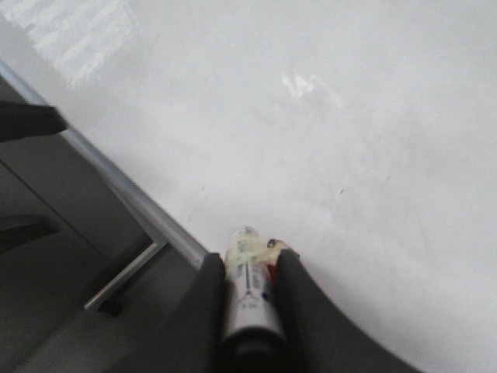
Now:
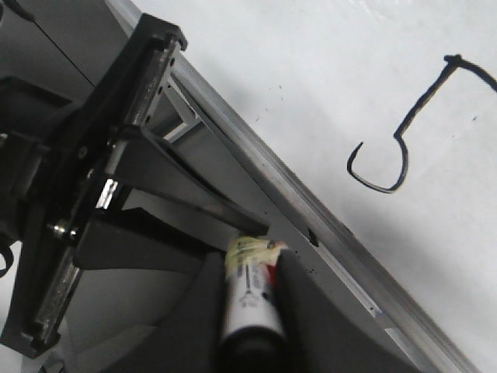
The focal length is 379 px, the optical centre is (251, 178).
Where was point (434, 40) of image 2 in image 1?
[301, 139]
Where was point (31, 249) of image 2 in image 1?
moved
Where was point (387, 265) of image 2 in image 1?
hidden
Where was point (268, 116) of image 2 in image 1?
[196, 215]
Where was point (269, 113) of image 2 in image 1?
[197, 213]
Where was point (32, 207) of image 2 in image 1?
moved
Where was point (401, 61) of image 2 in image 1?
[283, 157]
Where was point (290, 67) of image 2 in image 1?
[207, 172]
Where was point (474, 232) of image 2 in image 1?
[365, 290]
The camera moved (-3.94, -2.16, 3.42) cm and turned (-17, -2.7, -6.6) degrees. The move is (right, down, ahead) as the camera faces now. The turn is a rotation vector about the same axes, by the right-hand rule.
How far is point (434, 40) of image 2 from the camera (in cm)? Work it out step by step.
Same point in image 1: (301, 139)
Lens distortion: small
With the camera's turn undone = (301, 139) rotated by (17, 2.7, 6.6) degrees = (335, 25)
Disparity in x = 335 − 434 = -99 px
Pixels from centre = 335 − 251 = 84 px
Depth = (focal length × move right − pixels from centre × move ahead) ÷ disparity = (379 × (-3.94) − 84 × 3.42) ÷ (-99) = (-1493.26 − 287.28) ÷ (-99) = -1780.54 ÷ (-99) = 18.0 cm
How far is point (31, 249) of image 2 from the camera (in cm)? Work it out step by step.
Same point in image 1: it moved, so can't triangulate
Depth by eye ≈ 15.4 cm
